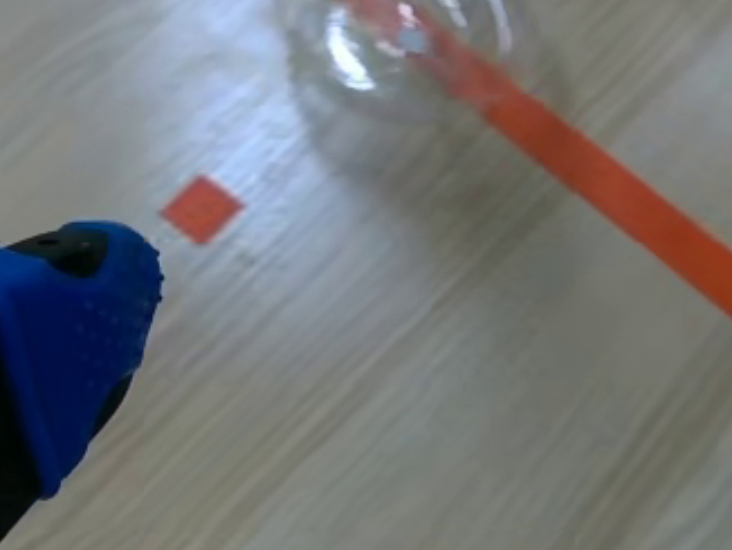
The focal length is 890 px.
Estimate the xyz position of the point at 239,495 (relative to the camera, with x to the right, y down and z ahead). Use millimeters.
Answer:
(-37, 65, 269)

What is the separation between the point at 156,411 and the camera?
0.277m

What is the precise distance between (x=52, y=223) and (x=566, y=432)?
0.180m

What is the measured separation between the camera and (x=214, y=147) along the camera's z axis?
30.8 cm

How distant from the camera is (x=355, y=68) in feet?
1.041

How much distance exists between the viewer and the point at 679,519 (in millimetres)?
264

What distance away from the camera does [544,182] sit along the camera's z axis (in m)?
0.302

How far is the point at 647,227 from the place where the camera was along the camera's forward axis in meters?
0.296

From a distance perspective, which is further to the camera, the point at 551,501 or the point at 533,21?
the point at 533,21

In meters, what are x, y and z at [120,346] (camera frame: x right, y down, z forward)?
(-0.028, 0.008, 0.106)

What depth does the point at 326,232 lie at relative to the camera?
0.297 metres

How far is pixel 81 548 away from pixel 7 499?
0.186 metres

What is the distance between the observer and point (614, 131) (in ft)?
1.014

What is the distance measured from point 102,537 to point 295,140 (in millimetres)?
140

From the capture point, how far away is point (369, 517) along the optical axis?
10.47 inches

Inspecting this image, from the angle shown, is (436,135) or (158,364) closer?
(158,364)

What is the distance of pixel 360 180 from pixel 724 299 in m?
0.129

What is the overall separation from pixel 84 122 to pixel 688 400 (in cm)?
22.3

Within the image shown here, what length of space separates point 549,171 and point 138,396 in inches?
6.06

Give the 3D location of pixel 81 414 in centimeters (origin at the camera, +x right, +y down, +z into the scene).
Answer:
(-3.1, 1.5, 10.1)

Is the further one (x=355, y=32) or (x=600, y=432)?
(x=355, y=32)
